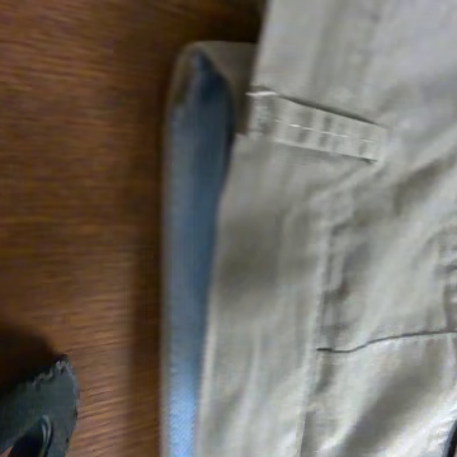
which direction should the robot hand go, and how much, to face the cloth near (451, 203) straight on
Answer in millimetres.

Pointing the fingers straight at the cloth near (451, 203) calls for a shift of 73 mm to the right and 7 mm up.

I need the approach-axis distance from the fingertips to the cloth near (451, 203). Answer in millimetres.

Along where the gripper points, the separation between its tips and the cloth near (451, 203) is 88 mm.

